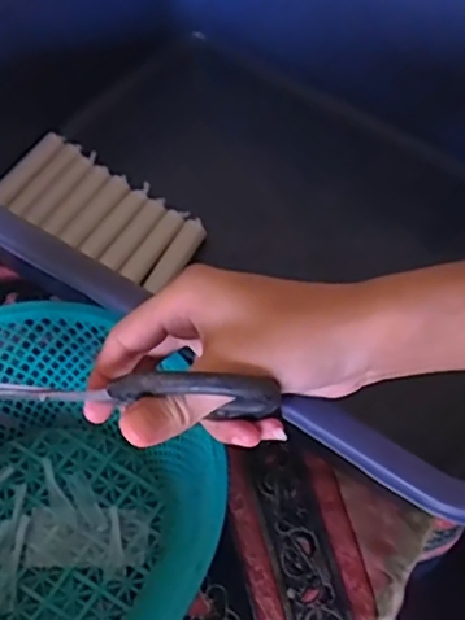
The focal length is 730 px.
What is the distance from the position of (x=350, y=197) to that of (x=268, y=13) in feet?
0.55

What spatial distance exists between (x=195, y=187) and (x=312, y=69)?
15.3 centimetres

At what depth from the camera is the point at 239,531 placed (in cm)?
48.1

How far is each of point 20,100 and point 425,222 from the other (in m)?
0.35

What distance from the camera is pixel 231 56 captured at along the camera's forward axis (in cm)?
71.3

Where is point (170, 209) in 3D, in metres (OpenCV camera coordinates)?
(-0.048, -0.078, 0.616)

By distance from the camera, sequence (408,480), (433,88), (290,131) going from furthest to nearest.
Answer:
(290,131) > (433,88) > (408,480)

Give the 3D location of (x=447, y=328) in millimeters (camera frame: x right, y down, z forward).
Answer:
(94, 9, 314)

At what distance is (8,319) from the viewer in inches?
18.44

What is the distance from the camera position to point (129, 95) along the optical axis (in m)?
0.67

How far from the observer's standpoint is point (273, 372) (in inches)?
11.76

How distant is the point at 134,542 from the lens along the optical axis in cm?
47.7

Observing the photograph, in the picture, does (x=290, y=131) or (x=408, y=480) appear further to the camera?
(x=290, y=131)

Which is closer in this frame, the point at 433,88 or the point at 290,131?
the point at 433,88

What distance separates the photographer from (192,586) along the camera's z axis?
378 mm

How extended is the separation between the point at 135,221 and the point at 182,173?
0.193ft

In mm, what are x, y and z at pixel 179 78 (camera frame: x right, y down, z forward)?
(-44, -202, 697)

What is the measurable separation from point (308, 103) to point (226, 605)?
0.44 meters

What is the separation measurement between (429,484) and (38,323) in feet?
0.86

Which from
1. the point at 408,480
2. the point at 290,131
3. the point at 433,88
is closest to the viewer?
the point at 408,480

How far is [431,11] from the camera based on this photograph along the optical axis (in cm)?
57.4

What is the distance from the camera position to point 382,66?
24.48 inches
